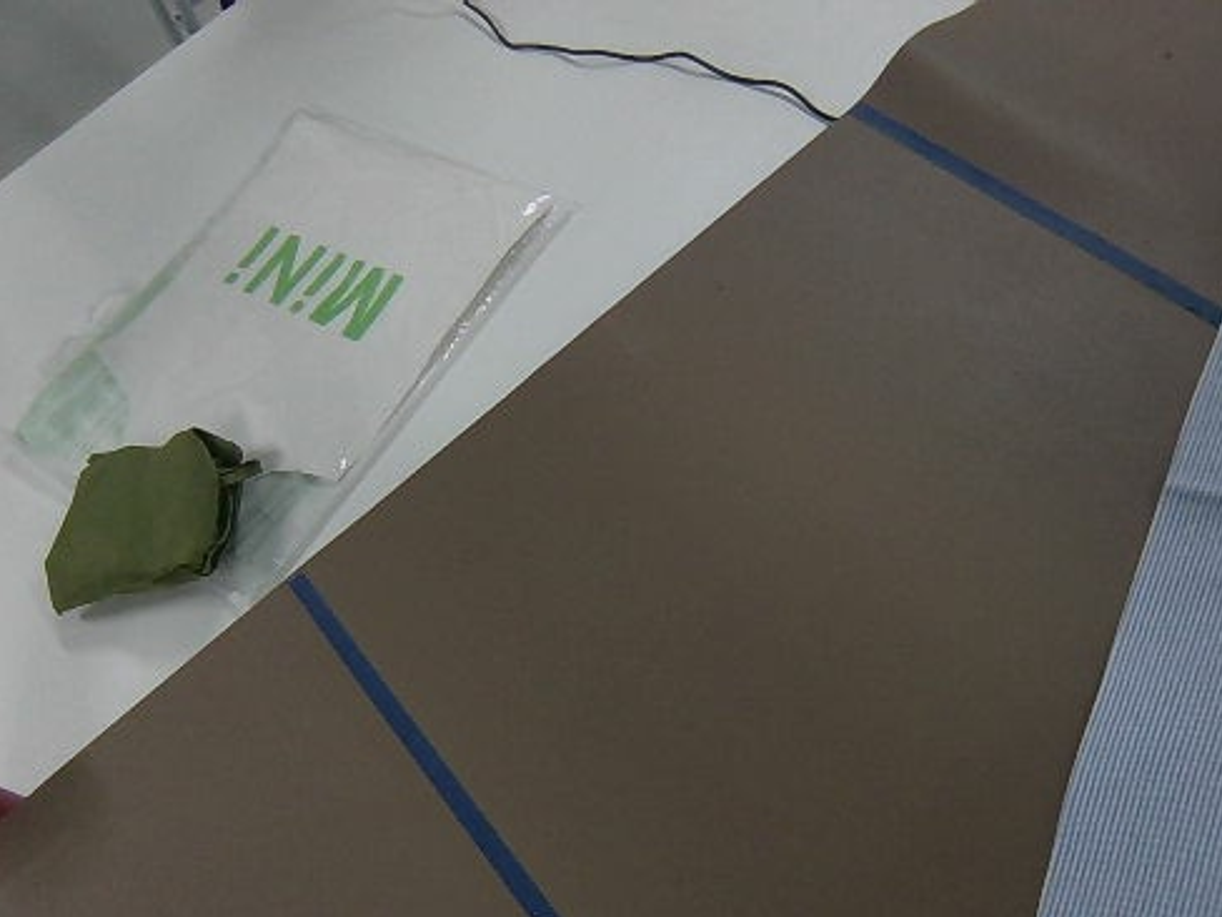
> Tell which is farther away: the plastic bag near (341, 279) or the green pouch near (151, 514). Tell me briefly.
The plastic bag lies farther out.
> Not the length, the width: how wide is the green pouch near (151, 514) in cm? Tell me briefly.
Around 12.4 cm across.
